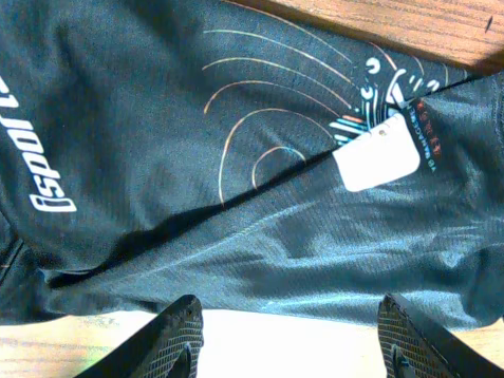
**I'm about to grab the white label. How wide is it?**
roughly 24 mm

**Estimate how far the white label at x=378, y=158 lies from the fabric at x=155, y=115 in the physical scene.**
roughly 97 mm

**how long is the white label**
roughly 36 mm

